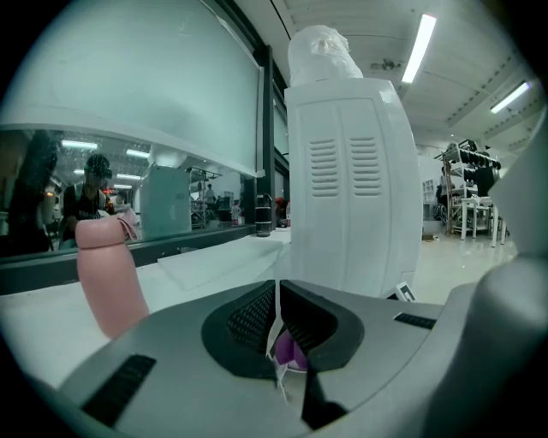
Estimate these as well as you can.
Question: How far into the scene is the dispenser located at (351, 188), counting from the camera?
Answer: 21.8 cm, roughly.

Question: Along the viewing direction, how far away is the spot at (327, 197)?
Answer: Somewhere near 23.6 cm.

